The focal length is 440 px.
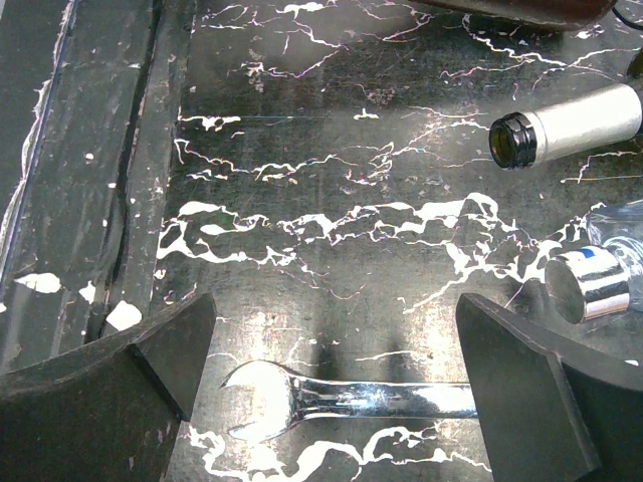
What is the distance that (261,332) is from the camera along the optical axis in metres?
0.262

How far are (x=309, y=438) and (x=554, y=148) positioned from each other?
200 mm

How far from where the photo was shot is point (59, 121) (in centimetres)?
32.1

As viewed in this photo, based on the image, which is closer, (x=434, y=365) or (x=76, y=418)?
(x=76, y=418)

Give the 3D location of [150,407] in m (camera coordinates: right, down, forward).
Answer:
(-0.039, 0.038, 0.101)

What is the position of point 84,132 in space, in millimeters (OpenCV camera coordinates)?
(-169, -78, 319)

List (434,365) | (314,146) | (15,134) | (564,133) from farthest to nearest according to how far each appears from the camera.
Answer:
(15,134) → (314,146) → (434,365) → (564,133)

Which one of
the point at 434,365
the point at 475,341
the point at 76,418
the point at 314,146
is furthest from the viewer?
the point at 314,146

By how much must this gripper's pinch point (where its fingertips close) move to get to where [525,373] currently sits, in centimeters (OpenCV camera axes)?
(4.0, 0.8, -5.7)

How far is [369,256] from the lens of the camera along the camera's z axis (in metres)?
0.268

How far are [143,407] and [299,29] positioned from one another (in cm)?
29.6

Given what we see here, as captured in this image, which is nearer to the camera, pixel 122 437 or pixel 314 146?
pixel 122 437

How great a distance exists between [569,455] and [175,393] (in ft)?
0.303

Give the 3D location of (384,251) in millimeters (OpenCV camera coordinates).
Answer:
(39, 7, 268)

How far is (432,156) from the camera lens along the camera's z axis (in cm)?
28.3

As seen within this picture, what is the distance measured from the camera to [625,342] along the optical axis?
0.782 feet

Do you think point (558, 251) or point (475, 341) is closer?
point (475, 341)

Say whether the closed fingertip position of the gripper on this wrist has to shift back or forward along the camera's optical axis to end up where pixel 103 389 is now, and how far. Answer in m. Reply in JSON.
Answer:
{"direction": "back", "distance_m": 0.066}

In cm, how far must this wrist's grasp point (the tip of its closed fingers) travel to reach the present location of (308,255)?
12.5

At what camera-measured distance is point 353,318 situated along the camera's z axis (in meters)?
0.259

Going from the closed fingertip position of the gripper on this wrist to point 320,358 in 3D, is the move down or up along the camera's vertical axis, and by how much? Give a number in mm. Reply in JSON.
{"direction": "down", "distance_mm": 48}

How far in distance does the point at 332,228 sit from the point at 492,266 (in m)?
0.101

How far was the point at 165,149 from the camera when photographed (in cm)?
31.3

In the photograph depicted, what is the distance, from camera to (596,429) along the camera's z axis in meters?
0.066

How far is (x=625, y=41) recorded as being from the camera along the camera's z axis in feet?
0.957

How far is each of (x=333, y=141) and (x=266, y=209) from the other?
0.064m
